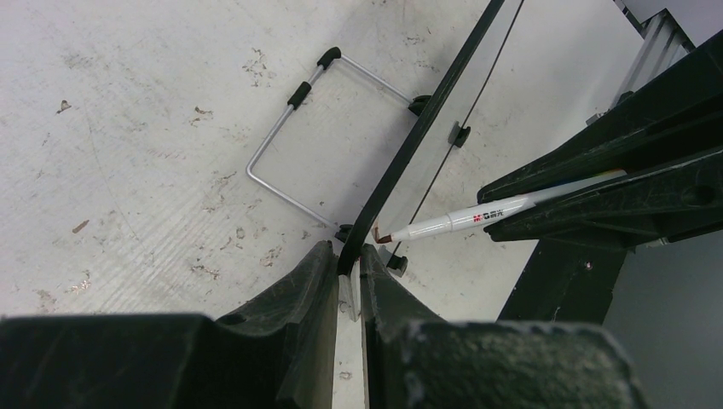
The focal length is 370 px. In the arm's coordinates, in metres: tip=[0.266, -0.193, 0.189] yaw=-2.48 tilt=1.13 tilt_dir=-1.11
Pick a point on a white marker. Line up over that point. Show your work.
White marker: at (482, 215)
Going straight down, the gripper lands at: (273, 267)
Gap right in the picture ≈ 0.065 m
Gap up in the picture ≈ 0.019 m
Picture right, in the arm's axes = (cos(yaw), sin(yaw)) = (cos(-2.48), sin(-2.48)) = (-0.789, -0.614)
Picture up, in the arm's axes = (-sin(yaw), cos(yaw)) = (0.614, -0.789)
Move = gap right × picture right + gap up × picture up = 0.065 × (-0.789, -0.614) + 0.019 × (0.614, -0.789) = (-0.040, -0.055) m
New position = tip + move = (0.266, -0.193) + (-0.040, -0.055) = (0.226, -0.248) m
Distance to move = √((-0.040)² + (-0.055)²) = 0.068 m
Lined up before the move (within 0.02 m)? 0.068 ≥ 0.02, so no
